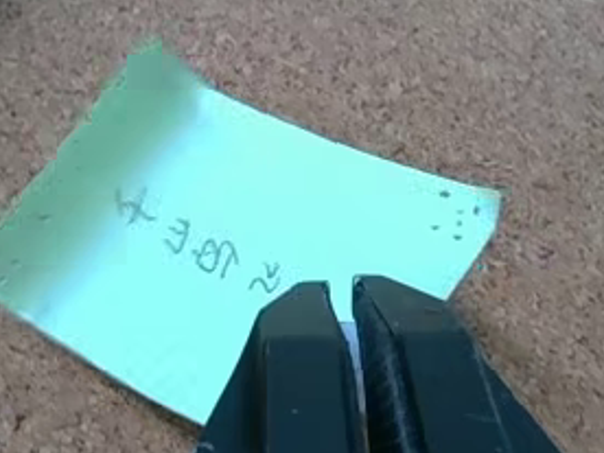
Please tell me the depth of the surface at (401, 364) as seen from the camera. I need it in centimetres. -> 7.9 cm
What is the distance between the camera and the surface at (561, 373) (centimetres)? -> 15.2 cm
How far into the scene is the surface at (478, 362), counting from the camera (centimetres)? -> 7.8 cm
